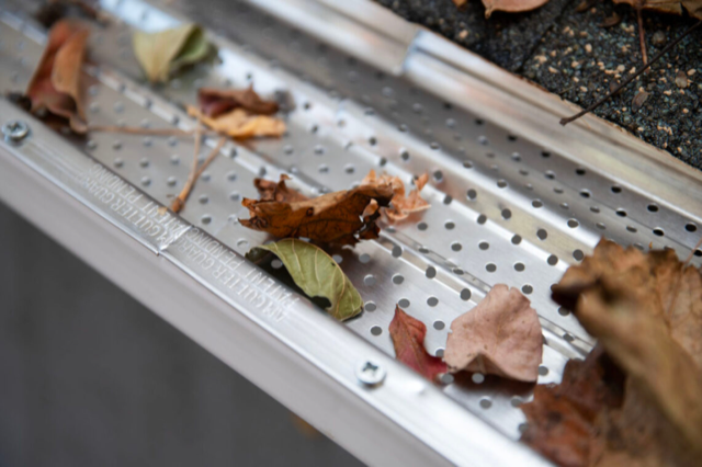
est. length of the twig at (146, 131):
5.0 cm.
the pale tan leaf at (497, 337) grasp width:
3.0 cm.
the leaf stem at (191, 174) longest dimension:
3.4 cm.
